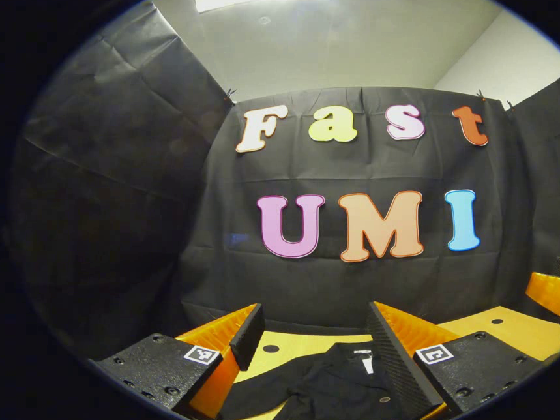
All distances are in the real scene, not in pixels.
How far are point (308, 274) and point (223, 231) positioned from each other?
451mm

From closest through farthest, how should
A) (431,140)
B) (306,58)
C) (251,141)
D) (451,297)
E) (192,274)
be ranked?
(451,297)
(431,140)
(192,274)
(251,141)
(306,58)

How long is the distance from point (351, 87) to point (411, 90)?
1.103 feet

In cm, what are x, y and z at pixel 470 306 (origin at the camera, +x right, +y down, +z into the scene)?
(74.0, 46.9, 47.3)

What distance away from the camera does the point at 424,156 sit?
673 mm

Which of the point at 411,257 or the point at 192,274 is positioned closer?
the point at 411,257

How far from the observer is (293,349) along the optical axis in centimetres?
51.1

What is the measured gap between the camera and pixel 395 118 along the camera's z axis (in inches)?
29.87

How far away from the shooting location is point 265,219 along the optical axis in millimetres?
890

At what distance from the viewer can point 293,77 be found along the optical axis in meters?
1.534

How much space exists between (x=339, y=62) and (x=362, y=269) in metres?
1.741

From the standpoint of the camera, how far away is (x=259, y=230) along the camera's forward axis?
0.891 metres

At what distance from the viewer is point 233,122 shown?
112.6 cm

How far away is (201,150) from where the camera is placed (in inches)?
38.92

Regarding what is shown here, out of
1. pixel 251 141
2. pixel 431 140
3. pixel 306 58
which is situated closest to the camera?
pixel 431 140

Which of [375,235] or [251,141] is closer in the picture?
[375,235]

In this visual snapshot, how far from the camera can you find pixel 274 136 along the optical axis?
1.003m

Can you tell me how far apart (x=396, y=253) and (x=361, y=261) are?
0.452ft

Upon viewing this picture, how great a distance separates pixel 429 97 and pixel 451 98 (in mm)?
128

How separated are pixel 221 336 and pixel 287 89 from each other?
1968mm

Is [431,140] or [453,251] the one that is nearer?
[453,251]

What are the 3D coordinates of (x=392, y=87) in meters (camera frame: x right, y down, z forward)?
(0.566, -0.756, 0.799)

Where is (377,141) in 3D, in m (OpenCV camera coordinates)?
(0.412, -0.341, 0.780)
